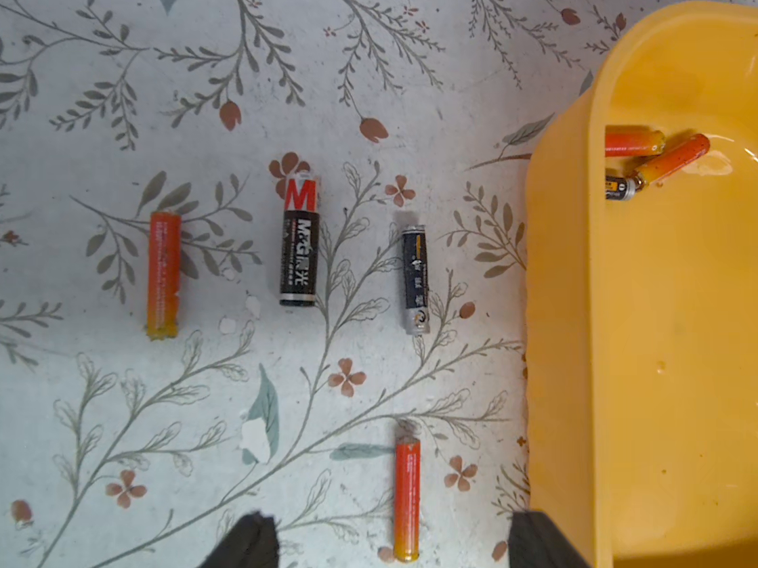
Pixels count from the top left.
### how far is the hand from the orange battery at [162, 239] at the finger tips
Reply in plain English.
Straight-line range from the fingertips to the orange battery at [162, 239]: 12.9 centimeters.

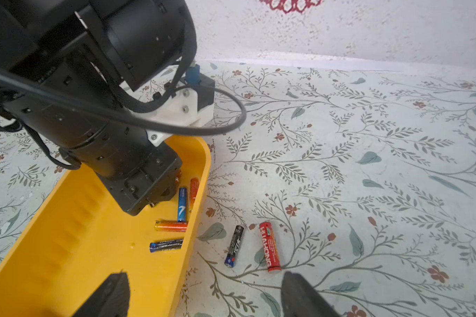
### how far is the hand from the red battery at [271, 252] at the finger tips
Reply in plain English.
Straight-line range from the fingertips to the red battery at [271, 252]: 16.5 centimeters.

